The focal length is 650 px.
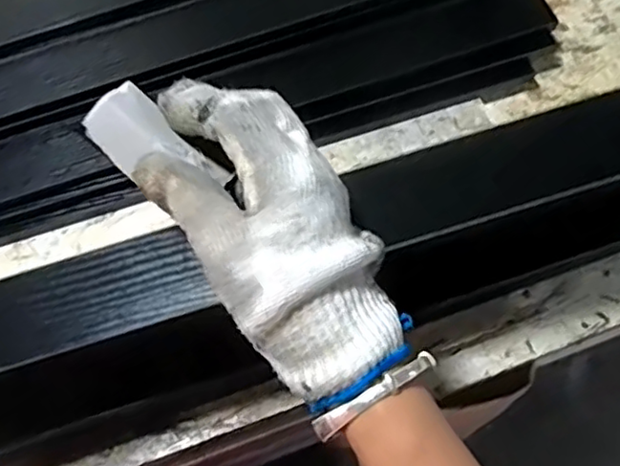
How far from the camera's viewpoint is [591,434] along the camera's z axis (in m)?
1.40

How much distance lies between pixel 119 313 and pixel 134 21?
0.32 meters

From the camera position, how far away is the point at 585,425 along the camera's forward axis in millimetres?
1415

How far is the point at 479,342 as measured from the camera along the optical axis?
51.6 cm

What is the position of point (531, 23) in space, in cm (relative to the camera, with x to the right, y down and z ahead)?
(19.9, -18.7, 58.7)

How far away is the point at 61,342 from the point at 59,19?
1.090 ft

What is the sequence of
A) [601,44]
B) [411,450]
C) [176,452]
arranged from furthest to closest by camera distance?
[601,44], [176,452], [411,450]

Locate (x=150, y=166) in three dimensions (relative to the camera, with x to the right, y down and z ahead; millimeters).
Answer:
(-73, -30, 295)

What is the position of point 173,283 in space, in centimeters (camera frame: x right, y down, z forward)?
(-7.5, 2.8, 35.3)

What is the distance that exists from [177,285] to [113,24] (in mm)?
312

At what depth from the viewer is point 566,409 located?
1366 mm

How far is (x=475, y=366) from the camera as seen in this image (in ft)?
1.68

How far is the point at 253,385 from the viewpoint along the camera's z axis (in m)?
0.50

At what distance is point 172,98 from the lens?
30.2 cm

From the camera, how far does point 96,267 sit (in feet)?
1.19

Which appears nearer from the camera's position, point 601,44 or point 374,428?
point 374,428

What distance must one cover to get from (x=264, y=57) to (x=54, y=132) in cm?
19.2

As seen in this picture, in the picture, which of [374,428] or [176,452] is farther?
[176,452]

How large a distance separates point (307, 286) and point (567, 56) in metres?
0.48

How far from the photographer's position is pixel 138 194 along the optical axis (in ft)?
1.82

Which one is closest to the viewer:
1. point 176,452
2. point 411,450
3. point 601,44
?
point 411,450

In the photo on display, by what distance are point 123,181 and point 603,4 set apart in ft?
1.65
